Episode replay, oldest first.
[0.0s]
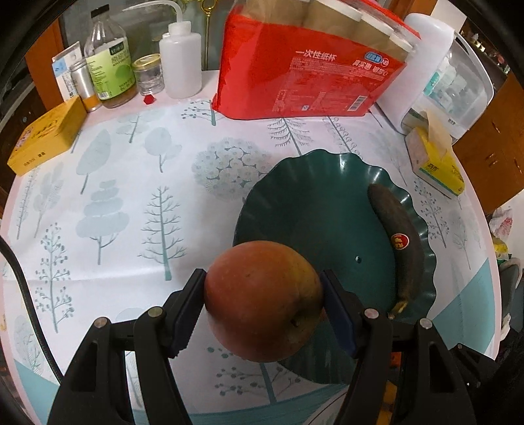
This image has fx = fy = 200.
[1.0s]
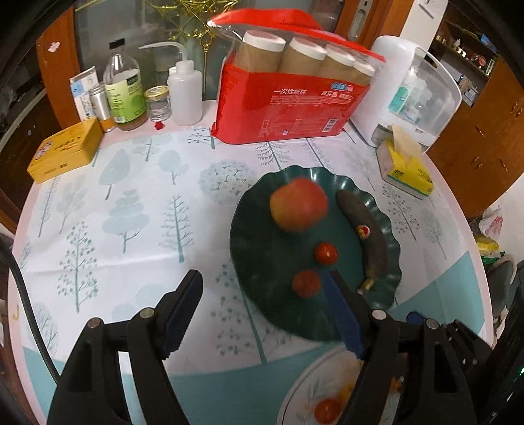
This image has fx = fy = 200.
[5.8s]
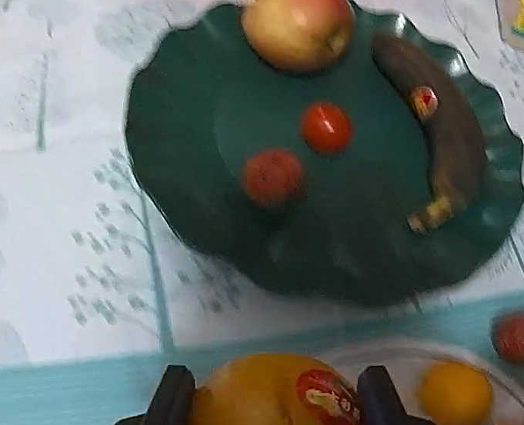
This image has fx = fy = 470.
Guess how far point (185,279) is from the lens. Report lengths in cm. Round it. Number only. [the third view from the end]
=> 16
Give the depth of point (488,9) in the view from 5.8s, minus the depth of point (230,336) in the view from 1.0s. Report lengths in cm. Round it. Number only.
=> 23
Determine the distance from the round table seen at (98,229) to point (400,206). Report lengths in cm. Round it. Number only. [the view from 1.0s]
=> 52
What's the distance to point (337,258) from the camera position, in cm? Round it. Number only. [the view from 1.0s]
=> 23
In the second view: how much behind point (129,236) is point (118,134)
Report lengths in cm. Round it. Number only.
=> 9
